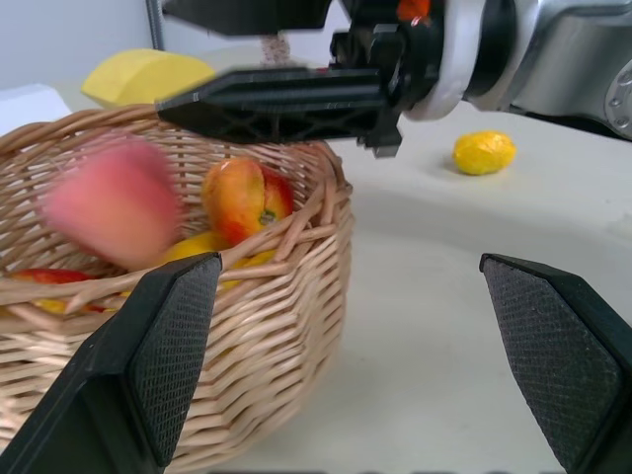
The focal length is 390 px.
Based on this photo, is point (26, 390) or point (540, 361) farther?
point (26, 390)

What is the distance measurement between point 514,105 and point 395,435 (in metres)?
0.163

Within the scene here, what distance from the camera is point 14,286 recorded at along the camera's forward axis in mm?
109

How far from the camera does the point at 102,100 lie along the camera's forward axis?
1.238 ft

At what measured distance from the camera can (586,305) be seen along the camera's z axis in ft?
0.228

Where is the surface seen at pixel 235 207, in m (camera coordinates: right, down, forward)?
(-0.045, -0.018, 0.217)

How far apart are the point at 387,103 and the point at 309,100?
2.8cm

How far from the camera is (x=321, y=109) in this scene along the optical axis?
12.6 centimetres

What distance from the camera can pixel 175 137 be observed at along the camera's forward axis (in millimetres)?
268

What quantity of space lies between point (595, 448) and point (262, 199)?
18.4 cm

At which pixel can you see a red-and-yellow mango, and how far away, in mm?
[246,197], 218 mm

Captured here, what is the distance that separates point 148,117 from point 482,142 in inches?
13.13

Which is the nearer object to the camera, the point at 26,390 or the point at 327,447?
the point at 26,390

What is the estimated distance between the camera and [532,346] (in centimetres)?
8.1

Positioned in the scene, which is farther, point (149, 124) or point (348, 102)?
point (149, 124)

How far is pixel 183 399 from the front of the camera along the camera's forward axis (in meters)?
0.075

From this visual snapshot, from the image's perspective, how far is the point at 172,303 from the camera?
72 millimetres

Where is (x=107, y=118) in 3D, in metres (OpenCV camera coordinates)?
(-0.131, -0.076, 0.241)
